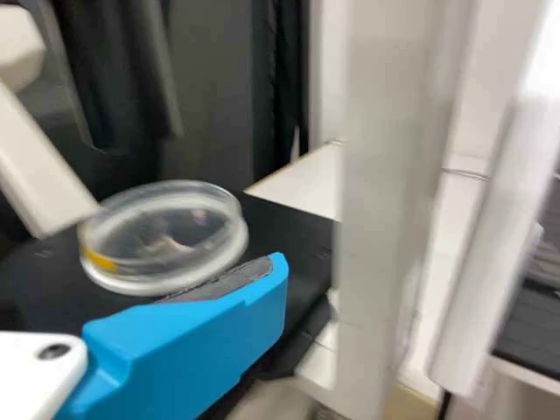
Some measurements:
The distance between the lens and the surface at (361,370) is one hundred sixty-nine millimetres.
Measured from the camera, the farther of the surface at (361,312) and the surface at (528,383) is the surface at (528,383).
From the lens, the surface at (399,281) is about one hundred forty-three millimetres away.
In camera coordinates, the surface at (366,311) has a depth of one hundred fifty-five millimetres.
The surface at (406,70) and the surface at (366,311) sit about ninety millimetres from each other.
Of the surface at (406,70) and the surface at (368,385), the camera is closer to the surface at (406,70).
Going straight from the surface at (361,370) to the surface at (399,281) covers fifty millimetres.
